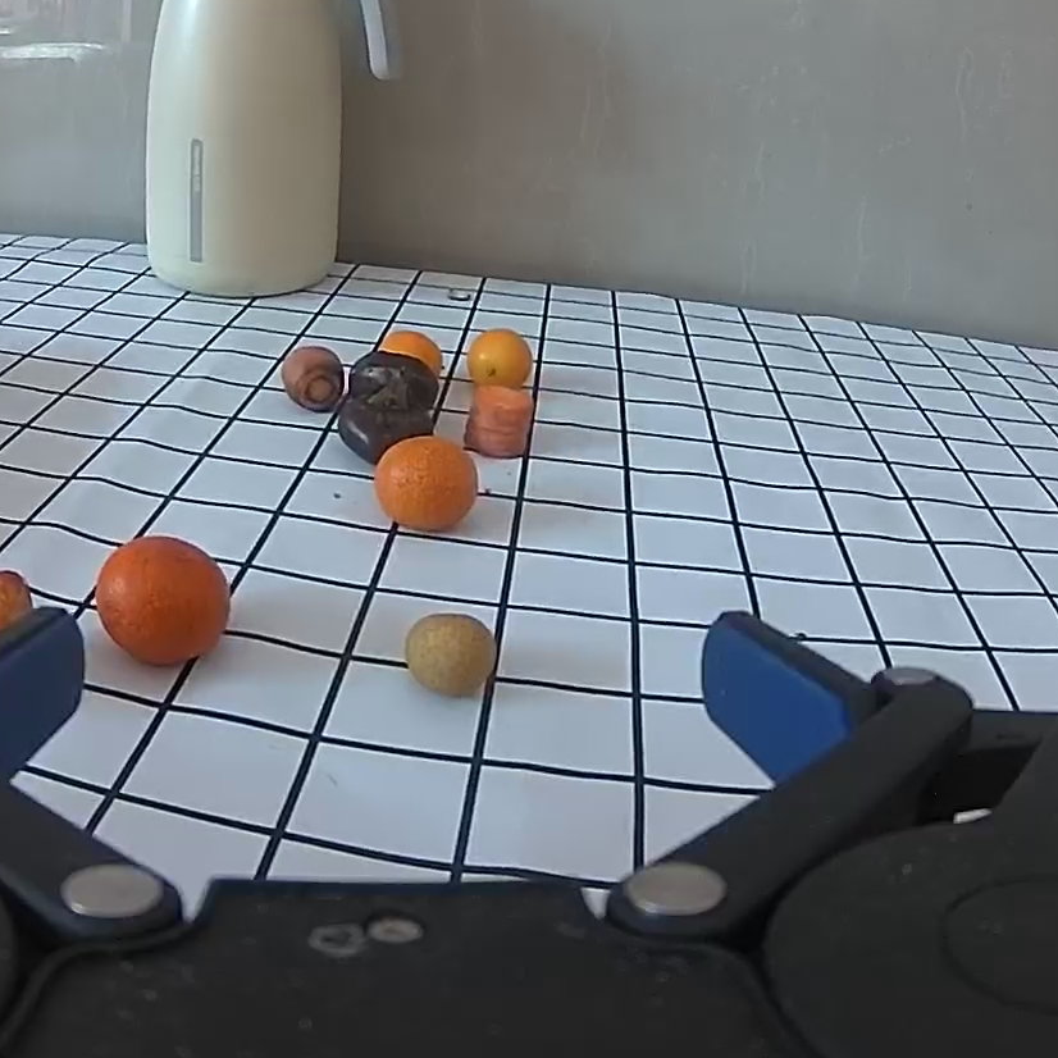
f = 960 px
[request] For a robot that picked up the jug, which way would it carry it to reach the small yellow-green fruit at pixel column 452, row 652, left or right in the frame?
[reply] right
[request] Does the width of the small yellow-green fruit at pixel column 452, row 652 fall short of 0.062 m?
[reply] yes
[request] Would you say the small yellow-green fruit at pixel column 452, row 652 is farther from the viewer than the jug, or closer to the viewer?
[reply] closer
